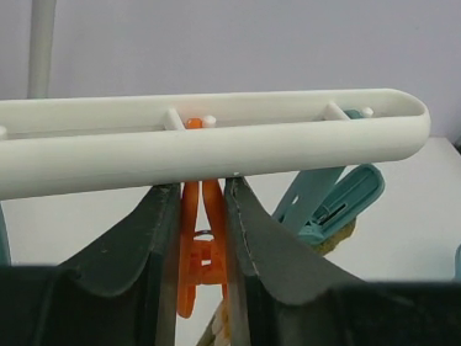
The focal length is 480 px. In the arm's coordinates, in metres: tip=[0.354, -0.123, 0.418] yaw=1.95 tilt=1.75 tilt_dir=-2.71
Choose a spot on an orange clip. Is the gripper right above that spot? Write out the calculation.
Orange clip: pixel (201, 257)
Spot straight below the gripper: (201, 185)
Offset right in the picture ≈ 0.003 m
Offset up in the picture ≈ -0.019 m
Picture right, in the arm's axes = (cos(yaw), sin(yaw)) = (cos(1.95), sin(1.95)) = (-0.370, 0.929)
Picture up, in the arm's axes = (-sin(yaw), cos(yaw)) = (-0.929, -0.370)
Move = offset right × picture right + offset up × picture up = 0.003 × (-0.370, 0.929) + (-0.019) × (-0.929, -0.370) = (0.017, 0.010) m
New position = tip + move = (0.354, -0.123) + (0.017, 0.010) = (0.371, -0.113) m
Length of the move = √(0.017² + 0.010²) = 0.01972 m
Lined up (within 0.02 m)? 0.01972 < 0.02, so yes
